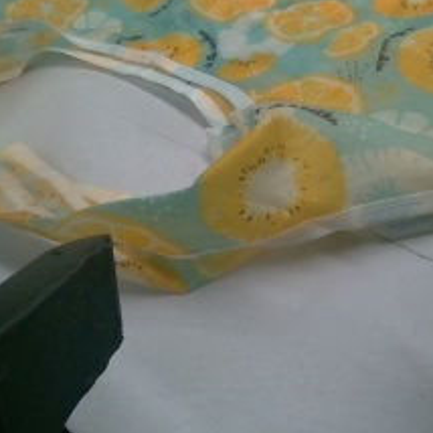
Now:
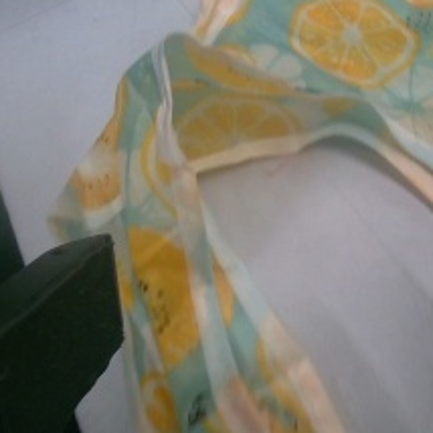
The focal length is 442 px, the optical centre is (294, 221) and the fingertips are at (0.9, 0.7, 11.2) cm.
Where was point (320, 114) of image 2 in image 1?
[30, 48]
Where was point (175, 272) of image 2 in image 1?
out of view
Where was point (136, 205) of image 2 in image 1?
out of view
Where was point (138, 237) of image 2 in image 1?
out of view
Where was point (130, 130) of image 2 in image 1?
out of view
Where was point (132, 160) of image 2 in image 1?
out of view
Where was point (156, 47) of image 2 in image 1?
out of view
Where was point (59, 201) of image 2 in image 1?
out of view
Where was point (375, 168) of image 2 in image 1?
[71, 66]
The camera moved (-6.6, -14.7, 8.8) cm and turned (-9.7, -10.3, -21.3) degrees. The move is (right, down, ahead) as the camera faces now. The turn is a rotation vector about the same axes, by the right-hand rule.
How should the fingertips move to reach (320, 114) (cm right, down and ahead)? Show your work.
In image 1: (30, 48)
Lens distortion: small
With the camera's turn undone = (30, 48) rotated by (9.7, 10.3, 21.3) degrees = (200, -101)
Shift in y = -101 - 114 = -215 px
Pixels from centre = -101 - 221 = -322 px
Depth = (focal length · move down - pixels from centre · move ahead) / shift = (442 · (-14.7) - (-322) · 8.8) / (-215) = (-6497.4 - (-2833.6)) / (-215) = -3663.8 / (-215) = 17.0 cm
Right of the camera = (x - centre x) · depth / focal length = (320 - 294) · 17.0 / 442 = 1.0 cm
Down from the camera = (y - centre y) · depth / focal length = (114 - 221) · 17.0 / 442 = -4.1 cm
Offset = (right, down, depth) - fingertips = (1.0, -4.1, 17.0) - (0.9, 0.7, 11.2) = (0.1, -4.8, 5.8) cm
Between the fingers? no
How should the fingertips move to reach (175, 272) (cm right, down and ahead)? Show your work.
In image 1: out of view, so can't triangulate
Estimated depth ≈ 13.4 cm
Right of the camera = (x - centre x) · depth / focal length = (175 - 294) · 13.4 / 442 = -3.6 cm
Down from the camera = (y - centre y) · depth / focal length = (272 - 221) · 13.4 / 442 = 1.5 cm
Offset = (right, down, depth) - fingertips = (-3.6, 1.5, 13.4) - (0.9, 0.7, 11.2) = (-4.5, 0.8, 2.2) cm
Between the fingers? no
